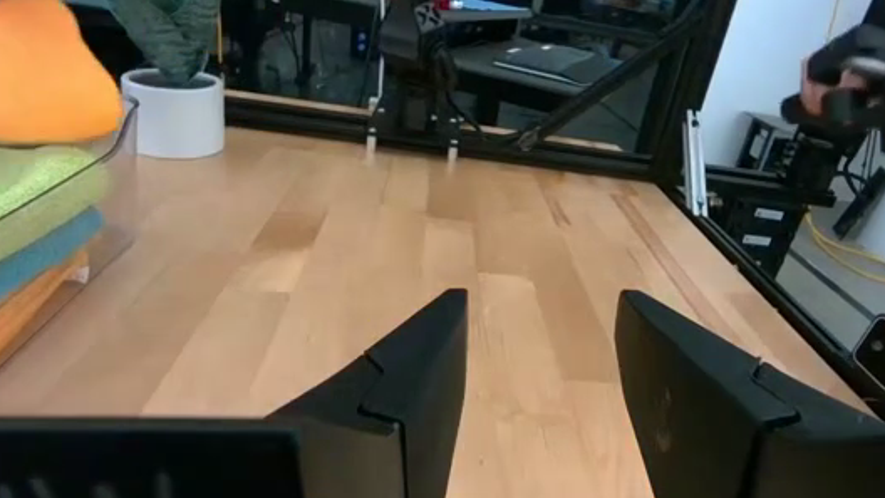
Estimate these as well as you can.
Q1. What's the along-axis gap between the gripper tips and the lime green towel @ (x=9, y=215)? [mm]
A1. Roughly 152 mm ahead of the tips.

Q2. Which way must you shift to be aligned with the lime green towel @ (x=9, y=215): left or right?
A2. Should be left.

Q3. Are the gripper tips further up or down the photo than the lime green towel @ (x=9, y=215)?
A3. In the photo, the gripper tips appear further down.

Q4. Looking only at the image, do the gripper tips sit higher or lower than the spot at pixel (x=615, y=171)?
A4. In the image, the gripper tips appear lower than the spot at pixel (x=615, y=171).

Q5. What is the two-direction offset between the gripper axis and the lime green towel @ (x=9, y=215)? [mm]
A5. Go 250 mm left and 31 mm down.

